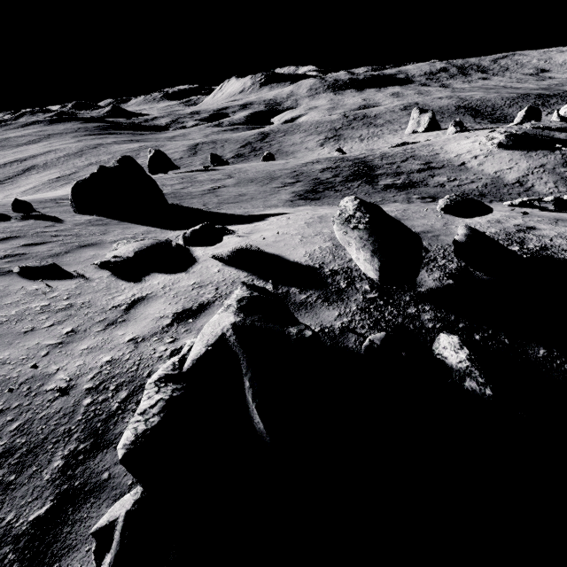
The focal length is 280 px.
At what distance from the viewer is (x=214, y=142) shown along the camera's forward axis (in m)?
75.2

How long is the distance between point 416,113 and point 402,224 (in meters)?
67.6

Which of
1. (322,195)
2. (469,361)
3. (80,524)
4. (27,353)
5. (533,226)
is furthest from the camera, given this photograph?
(322,195)

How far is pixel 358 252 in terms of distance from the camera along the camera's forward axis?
13.4ft

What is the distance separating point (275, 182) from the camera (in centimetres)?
1850

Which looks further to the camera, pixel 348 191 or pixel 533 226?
pixel 348 191

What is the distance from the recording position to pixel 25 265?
209 inches

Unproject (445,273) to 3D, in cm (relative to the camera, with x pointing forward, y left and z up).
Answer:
(461, -263, 17)

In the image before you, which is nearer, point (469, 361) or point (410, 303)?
point (469, 361)

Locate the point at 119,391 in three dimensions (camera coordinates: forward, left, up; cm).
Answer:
(273, 158, -104)

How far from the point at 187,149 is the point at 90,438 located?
79794mm

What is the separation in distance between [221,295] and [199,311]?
1.60ft

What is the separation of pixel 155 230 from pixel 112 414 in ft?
23.7

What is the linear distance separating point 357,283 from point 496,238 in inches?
159

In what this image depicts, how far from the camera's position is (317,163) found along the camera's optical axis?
2464cm

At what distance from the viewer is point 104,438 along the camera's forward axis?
2.34 m

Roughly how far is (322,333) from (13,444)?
115 inches

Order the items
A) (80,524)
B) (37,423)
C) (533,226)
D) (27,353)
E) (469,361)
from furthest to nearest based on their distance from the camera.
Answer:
(533,226) > (27,353) > (469,361) > (37,423) > (80,524)

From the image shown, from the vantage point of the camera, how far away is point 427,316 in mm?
3490

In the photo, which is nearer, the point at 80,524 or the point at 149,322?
the point at 80,524

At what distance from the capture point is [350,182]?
59.7ft

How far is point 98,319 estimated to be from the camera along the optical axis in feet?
12.9

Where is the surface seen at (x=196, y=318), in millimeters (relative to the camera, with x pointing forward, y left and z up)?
(3738, 1151, -461)
